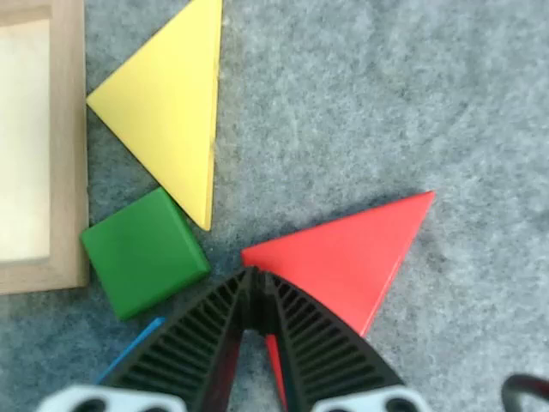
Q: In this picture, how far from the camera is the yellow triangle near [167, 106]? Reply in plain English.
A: I'd say 142 millimetres.
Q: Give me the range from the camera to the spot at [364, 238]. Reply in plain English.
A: It's roughly 127 millimetres from the lens.
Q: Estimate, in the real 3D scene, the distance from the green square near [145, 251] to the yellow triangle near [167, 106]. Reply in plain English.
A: I'd say 53 millimetres.
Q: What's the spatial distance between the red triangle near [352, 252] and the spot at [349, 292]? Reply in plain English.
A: Straight line: 13 millimetres.
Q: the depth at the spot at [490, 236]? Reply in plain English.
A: It's about 134 millimetres away.
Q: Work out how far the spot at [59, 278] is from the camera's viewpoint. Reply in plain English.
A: About 136 millimetres.
